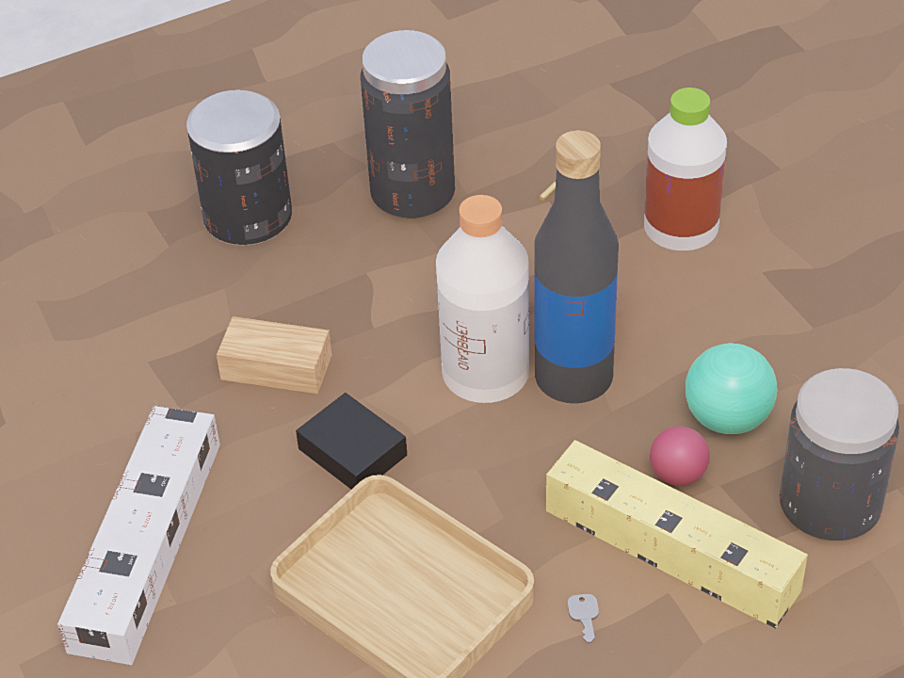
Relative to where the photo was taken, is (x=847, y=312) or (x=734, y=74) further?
(x=734, y=74)

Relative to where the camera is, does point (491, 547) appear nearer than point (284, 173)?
Yes

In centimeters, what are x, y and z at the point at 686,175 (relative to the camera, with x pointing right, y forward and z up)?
(18.3, 148.4, 12.7)

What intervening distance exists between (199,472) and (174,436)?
32 mm

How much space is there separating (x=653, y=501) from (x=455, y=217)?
1.201 feet

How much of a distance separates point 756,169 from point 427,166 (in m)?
0.29

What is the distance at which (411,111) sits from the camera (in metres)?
1.49

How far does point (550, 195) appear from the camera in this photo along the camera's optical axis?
5.230 ft

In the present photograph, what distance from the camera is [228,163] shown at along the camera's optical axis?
149.4 centimetres

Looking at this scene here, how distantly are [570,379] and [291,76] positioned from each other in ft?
1.51

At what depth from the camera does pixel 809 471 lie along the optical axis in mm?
1293

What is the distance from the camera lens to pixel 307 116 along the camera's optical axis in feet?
5.49

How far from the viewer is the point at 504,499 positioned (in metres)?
1.38

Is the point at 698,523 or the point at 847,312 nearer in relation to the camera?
the point at 698,523

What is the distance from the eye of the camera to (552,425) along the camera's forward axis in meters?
1.42

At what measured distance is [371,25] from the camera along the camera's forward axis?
69.27 inches

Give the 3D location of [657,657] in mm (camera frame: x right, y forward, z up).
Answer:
(138, 1279, -214)
